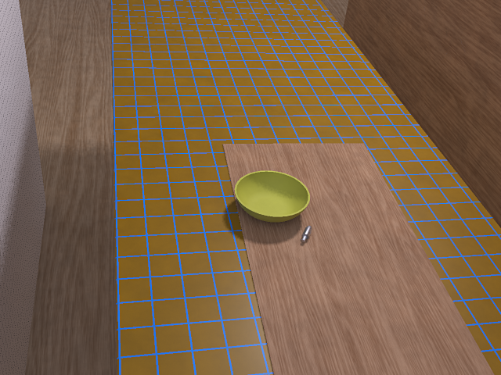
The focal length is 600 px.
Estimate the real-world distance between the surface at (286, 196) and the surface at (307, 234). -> around 0.100 m
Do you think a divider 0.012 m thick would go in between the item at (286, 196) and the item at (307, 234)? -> yes
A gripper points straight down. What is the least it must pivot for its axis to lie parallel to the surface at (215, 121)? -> around 90 degrees
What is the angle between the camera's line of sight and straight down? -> around 54 degrees
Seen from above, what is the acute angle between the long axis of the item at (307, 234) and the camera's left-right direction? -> around 69 degrees
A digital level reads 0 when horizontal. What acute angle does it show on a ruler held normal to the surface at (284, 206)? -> around 89 degrees
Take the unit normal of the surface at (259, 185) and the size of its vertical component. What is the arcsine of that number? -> around 44 degrees
